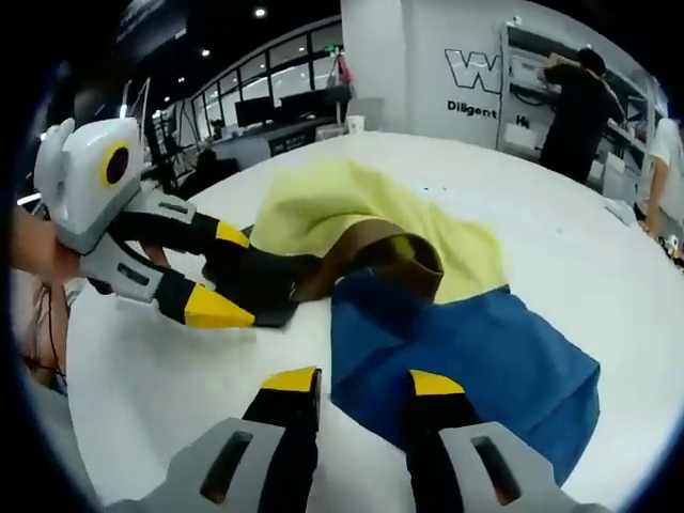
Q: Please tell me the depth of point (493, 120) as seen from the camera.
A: 1.597 m
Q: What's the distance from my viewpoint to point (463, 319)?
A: 0.142 m
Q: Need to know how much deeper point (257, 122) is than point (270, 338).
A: 1.943 m
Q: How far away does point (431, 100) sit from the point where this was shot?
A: 1.795 m
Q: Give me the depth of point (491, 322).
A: 0.136 m
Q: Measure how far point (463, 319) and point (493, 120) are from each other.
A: 2.484 m
